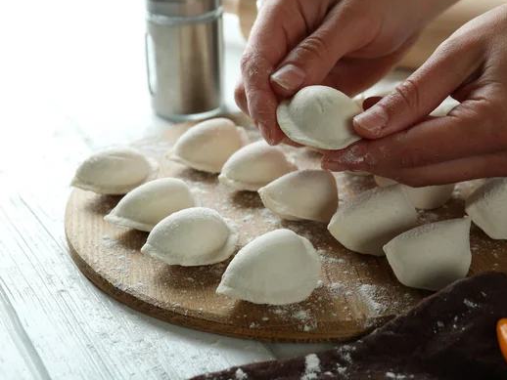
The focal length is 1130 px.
### How far away does the round wooden cutting board at (308, 319) sit from the point where this was shot in mm?
504 millimeters

### How far do you reckon the dough at (273, 270) is from the round wooden cutting board at (308, 319) in mm?
27 millimeters

### I'm checking: pixel (143, 289) further than 1300 millimeters from the camera? Yes or no?
No

### the depth at the dough at (273, 270) in mm?
508 millimeters

### Checking: how far is pixel (435, 246) from my camera right now in mm?
526 millimeters

### Along the viewing direction, how far away is pixel (380, 237) in mm?
551 millimeters

